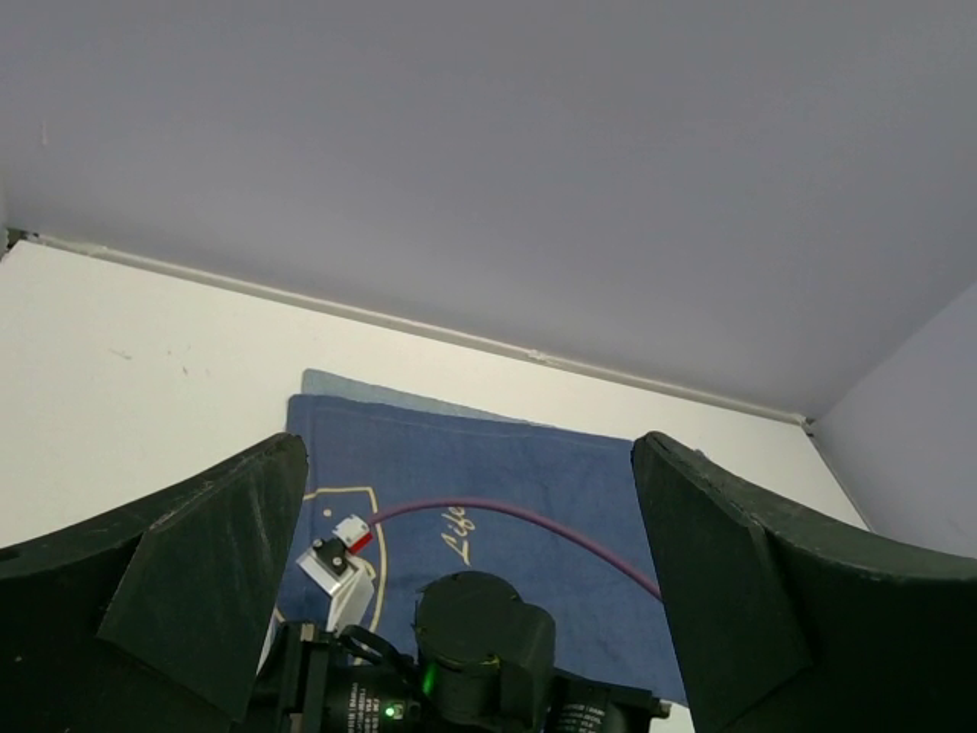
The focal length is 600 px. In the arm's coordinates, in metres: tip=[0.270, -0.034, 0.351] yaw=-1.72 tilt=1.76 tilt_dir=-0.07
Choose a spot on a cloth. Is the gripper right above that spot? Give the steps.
Cloth: pixel (377, 457)
Spot straight below the gripper: below the picture
Error right in the picture ~ 0.029 m
Error up in the picture ~ 0.285 m
Picture right, in the arm's axes = (cos(yaw), sin(yaw)) = (cos(-1.72), sin(-1.72)) = (-0.149, -0.989)
Picture up, in the arm's axes = (-sin(yaw), cos(yaw)) = (0.989, -0.149)
Move = error right * picture right + error up * picture up = 0.029 * (-0.149, -0.989) + 0.285 * (0.989, -0.149) = (0.278, -0.071) m
New position = tip + move = (0.270, -0.034) + (0.278, -0.071) = (0.548, -0.105) m
Distance to move = sqrt(0.278**2 + (-0.071)**2) = 0.287 m
Lined up (within 0.02 m)? 0.287 >= 0.02, so no
